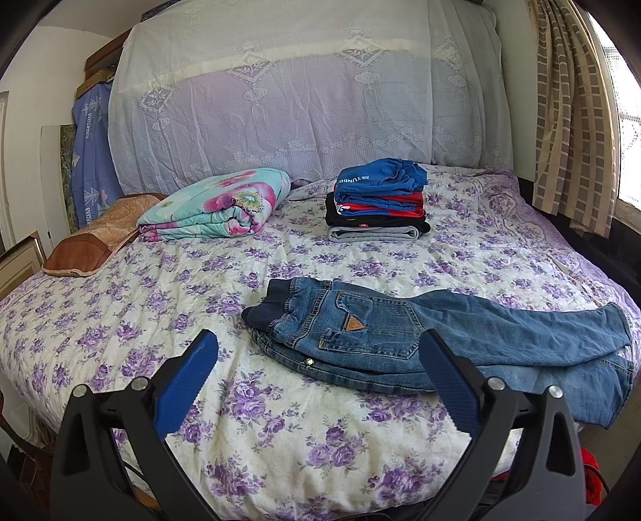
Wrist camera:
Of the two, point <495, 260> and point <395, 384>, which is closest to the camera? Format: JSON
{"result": "point <395, 384>"}
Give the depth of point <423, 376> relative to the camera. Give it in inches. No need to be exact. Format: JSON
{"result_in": 8}
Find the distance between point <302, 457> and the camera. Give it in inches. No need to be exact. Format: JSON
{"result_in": 7}
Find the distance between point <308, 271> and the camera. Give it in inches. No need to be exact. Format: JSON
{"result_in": 19}
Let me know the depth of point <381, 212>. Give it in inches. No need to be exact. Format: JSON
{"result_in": 22}
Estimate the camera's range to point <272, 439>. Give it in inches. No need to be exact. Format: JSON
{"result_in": 7}
